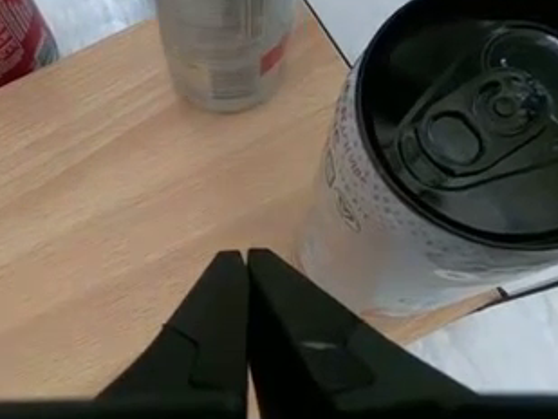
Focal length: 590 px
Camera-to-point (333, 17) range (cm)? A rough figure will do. Somewhere near 35 cm.
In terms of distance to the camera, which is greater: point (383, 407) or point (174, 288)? Point (174, 288), it's more distant.
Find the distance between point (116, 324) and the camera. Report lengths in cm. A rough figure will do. That's 25 cm.
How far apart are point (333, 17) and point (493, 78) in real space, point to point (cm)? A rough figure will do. Roughly 24 cm.
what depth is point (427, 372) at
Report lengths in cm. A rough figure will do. It's 7 cm away.
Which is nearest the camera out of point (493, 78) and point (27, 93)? Point (493, 78) is closer to the camera.
